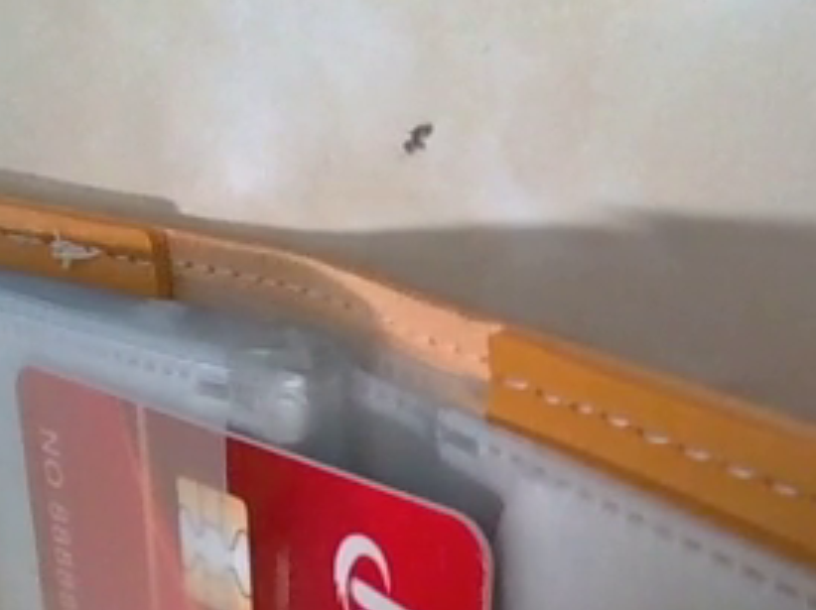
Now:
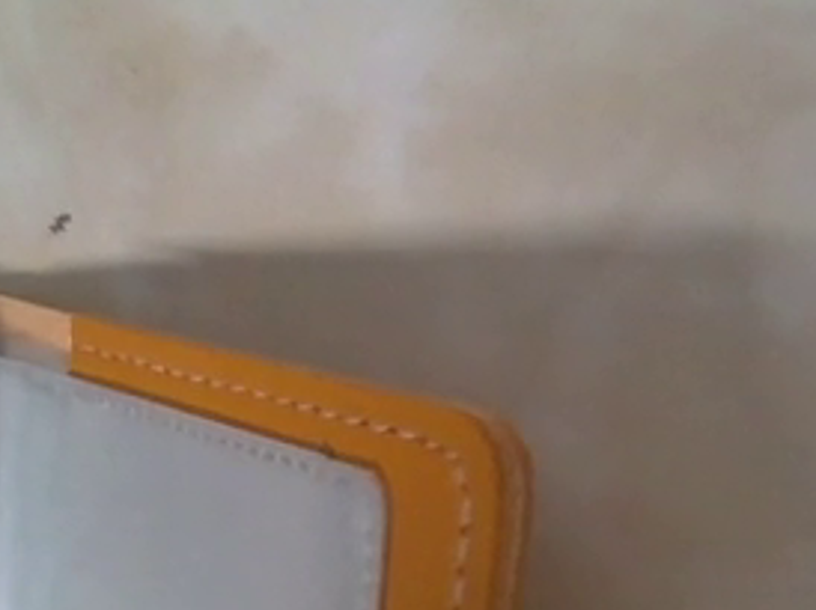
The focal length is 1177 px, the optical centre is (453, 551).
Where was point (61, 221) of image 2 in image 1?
[419, 135]
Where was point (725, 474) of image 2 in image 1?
out of view
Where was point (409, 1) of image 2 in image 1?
out of view
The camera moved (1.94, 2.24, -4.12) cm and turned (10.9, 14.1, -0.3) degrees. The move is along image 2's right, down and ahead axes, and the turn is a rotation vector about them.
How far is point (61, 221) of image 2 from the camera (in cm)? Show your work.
Match in image 1: (419, 135)
Lens distortion: small
Corrected for the turn = (419, 135) rotated by (-10.9, -14.1, 0.3) degrees = (131, 363)
Parallax in y = 363 - 221 = 142 px
Pixels from centre = 363 - 551 = -188 px
Depth = (focal length * move down - pixels from centre * move ahead) / parallax = (1177 * 2.24 - (-188) * (-4.12)) / 142 = (2636.48 - 774.56) / 142 = 1861.92 / 142 = 13.1 cm
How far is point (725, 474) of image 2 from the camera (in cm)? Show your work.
Match in image 1: out of view, so can't triangulate
Depth by eye: about 10.7 cm
